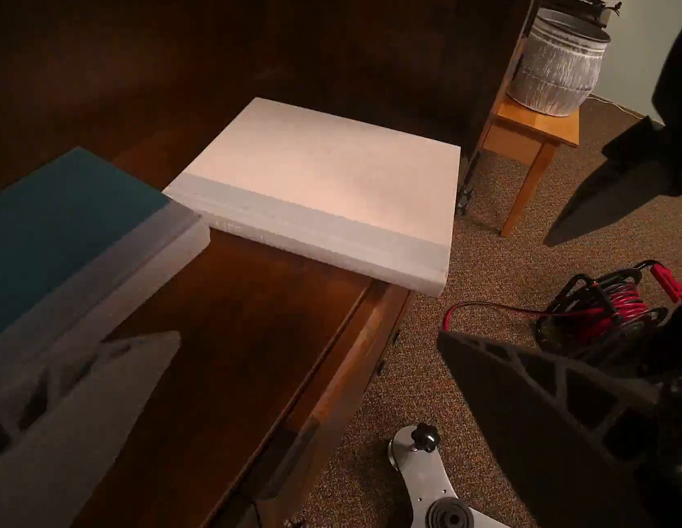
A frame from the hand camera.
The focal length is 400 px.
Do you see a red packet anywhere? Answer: No
How far does the camera sit from the point at column 272, row 489 in mm? Leave out the unit. Answer: 226
Give the pixel coordinates of the grey pot. Answer: column 558, row 68
please estimate depth for the point at column 633, row 53
Answer in mm. Leave out the unit. Answer: 2198
Which sits in front relative to the camera, the blue book at column 1, row 254 or the point at column 389, row 367? Answer: blue book at column 1, row 254
